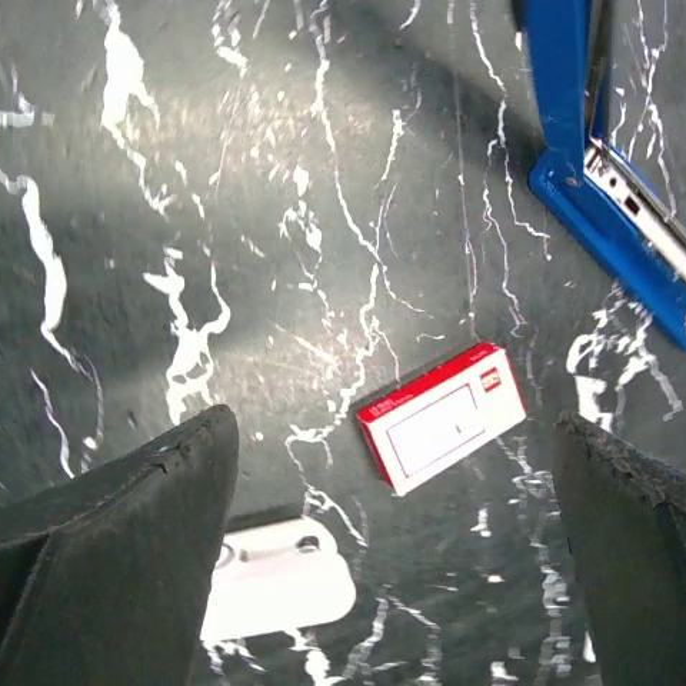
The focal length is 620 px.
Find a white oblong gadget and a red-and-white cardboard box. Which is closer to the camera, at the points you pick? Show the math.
White oblong gadget: pixel (272, 572), depth ≈ 23.2 cm
Red-and-white cardboard box: pixel (440, 416), depth ≈ 26.4 cm
Comparison: 23.2 < 26.4
Closer to the camera: white oblong gadget
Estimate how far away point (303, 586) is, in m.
0.230
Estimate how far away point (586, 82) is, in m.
0.201
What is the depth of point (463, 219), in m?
0.266
